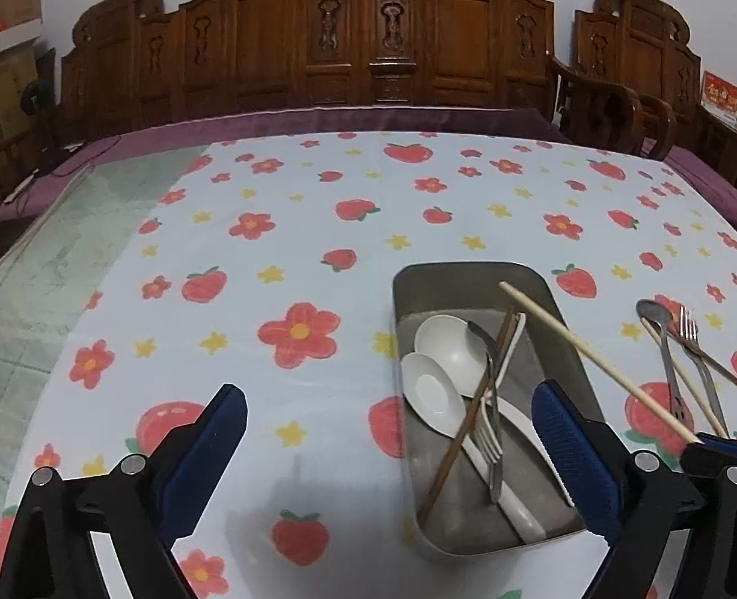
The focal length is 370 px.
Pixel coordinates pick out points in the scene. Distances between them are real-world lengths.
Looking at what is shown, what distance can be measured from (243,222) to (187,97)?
43.99 inches

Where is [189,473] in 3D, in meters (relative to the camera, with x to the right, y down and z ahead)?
(-0.044, 0.042, 0.075)

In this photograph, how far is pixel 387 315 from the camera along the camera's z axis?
0.320 m

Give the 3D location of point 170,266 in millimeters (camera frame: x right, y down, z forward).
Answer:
(-226, -35, 377)

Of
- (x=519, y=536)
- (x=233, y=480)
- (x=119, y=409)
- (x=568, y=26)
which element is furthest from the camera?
(x=568, y=26)

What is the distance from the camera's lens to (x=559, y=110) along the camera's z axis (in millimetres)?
1018

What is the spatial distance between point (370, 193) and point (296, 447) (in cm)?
34.0

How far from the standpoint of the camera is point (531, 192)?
0.478 m

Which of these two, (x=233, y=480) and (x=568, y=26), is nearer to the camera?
(x=233, y=480)

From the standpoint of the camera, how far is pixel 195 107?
116.2cm

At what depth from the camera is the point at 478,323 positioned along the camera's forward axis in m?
0.304

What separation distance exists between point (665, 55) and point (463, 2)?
91.3 cm

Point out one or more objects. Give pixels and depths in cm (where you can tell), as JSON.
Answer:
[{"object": "fork", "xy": [709, 382]}, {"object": "dark chopstick", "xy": [463, 431], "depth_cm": 22.6}, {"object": "metal tray", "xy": [552, 352], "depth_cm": 25.3}, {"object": "metal spoon", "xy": [662, 350], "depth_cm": 27.1}, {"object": "pale chopstick", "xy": [590, 353]}, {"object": "bare glass", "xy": [48, 260]}]

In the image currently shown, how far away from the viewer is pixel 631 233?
40.9cm

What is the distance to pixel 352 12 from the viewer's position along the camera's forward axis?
98.9cm

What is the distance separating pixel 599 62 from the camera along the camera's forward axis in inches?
39.39

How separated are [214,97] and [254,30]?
294 mm

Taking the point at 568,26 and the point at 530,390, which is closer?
the point at 530,390
